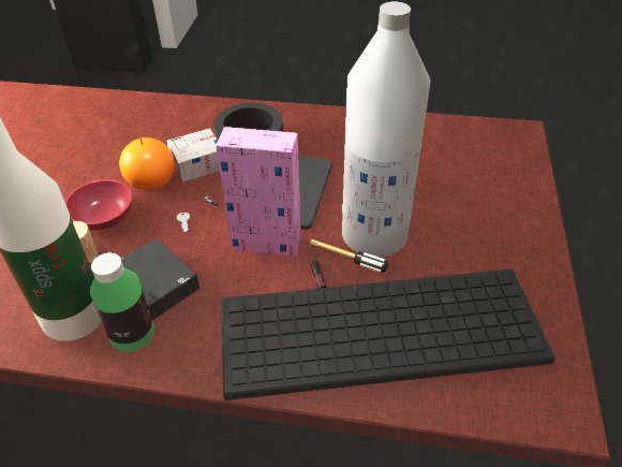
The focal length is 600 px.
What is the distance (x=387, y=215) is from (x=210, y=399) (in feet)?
0.96

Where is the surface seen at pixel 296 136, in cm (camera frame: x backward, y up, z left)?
(-67.9, 10.9, 1.6)

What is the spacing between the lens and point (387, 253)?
2.546ft

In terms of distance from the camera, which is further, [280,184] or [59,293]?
[280,184]

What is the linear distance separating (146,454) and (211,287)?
0.87m

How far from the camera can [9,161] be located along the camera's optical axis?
0.54 m

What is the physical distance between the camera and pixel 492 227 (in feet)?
2.67

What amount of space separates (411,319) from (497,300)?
10.6 cm

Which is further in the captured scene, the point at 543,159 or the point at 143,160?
the point at 543,159

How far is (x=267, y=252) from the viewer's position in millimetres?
781

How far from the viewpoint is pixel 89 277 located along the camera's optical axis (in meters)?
0.67

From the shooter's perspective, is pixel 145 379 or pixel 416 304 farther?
pixel 416 304

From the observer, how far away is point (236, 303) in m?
0.70

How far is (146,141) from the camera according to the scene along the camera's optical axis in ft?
2.76

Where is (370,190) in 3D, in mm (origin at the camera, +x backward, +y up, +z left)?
(-700, 50, -69)

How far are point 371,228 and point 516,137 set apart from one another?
1.172ft

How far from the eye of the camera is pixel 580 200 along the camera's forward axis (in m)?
2.05
